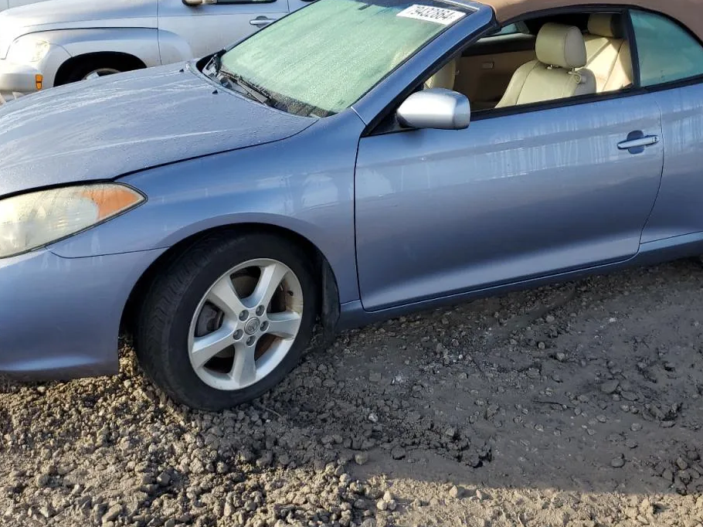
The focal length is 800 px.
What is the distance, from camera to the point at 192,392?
2.97 metres

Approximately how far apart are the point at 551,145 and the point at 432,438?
4.25 ft

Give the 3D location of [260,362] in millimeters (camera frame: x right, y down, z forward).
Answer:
(-350, 381, 3139)

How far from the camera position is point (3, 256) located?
266cm

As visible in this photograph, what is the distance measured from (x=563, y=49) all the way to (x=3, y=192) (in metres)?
2.41

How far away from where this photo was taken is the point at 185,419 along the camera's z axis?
3.04m

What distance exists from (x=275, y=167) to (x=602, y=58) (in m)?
1.78

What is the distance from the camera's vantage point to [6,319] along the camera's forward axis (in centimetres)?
266

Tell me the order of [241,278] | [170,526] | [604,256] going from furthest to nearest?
[604,256] > [241,278] > [170,526]

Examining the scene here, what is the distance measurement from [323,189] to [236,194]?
0.32 m

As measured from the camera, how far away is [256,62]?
12.7ft

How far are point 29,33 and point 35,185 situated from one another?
439 centimetres

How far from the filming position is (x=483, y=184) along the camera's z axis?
3.18 meters

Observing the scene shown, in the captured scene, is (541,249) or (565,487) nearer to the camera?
(565,487)

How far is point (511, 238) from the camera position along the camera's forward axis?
333 centimetres

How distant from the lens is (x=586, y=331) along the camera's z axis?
3760 mm

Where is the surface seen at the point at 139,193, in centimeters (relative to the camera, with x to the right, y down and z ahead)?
(-71, -23, 271)

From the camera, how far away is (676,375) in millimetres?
3445

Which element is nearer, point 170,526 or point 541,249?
point 170,526

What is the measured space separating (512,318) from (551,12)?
1.41 m

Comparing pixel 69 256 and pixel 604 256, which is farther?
pixel 604 256

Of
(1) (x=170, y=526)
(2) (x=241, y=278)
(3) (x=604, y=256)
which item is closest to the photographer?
(1) (x=170, y=526)

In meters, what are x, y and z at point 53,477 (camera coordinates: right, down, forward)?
(-1.00, 0.71, 2.75)
